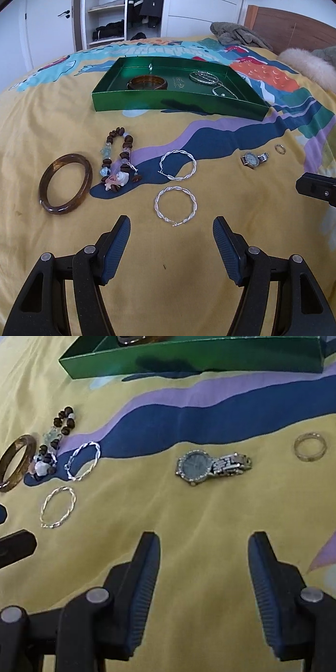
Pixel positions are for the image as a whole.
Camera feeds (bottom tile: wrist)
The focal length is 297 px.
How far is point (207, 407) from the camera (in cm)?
22.6
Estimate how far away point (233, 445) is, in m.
0.201
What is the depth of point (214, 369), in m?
0.253
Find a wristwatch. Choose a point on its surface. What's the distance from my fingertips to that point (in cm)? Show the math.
Where the fingertips would meet: pixel (206, 542), depth ≈ 12.9 cm
Wristwatch: pixel (211, 467), depth ≈ 19.4 cm
Ahead = object depth − fingertip depth = 19.4 − 12.9 = 6.5 cm
Right of the fingertips ≈ 0.3 cm
Down from the fingertips ≈ -3.2 cm
Distance = √(ahead² + right² + down²) = √(6.5² + 0.3² + (-3.2)²) = 7.3 cm
